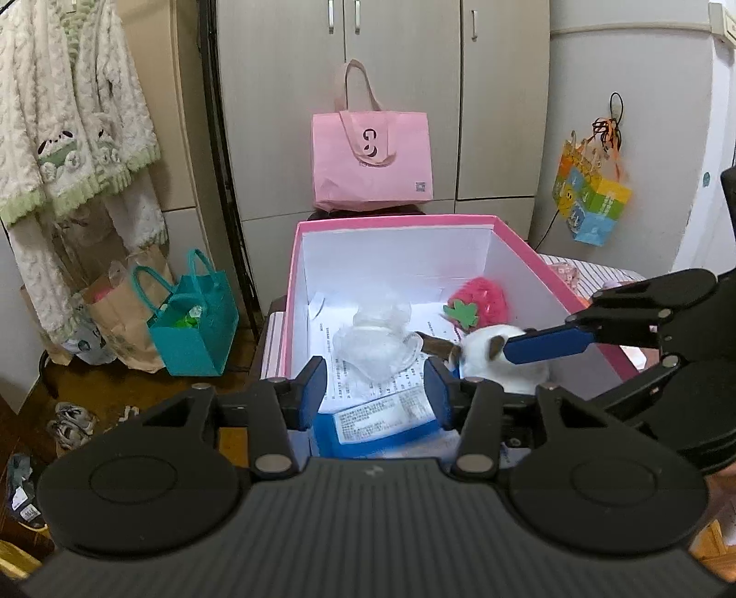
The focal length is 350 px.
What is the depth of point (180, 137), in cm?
89.7
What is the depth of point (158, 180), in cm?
95.4
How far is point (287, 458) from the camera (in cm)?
6.0
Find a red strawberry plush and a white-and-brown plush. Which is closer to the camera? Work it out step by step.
Red strawberry plush: at (478, 303), depth ≈ 32.4 cm
White-and-brown plush: at (487, 347), depth ≈ 23.7 cm
Depths: 23.7 < 32.4
Closer: white-and-brown plush
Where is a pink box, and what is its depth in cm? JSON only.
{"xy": [391, 224], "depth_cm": 32.5}
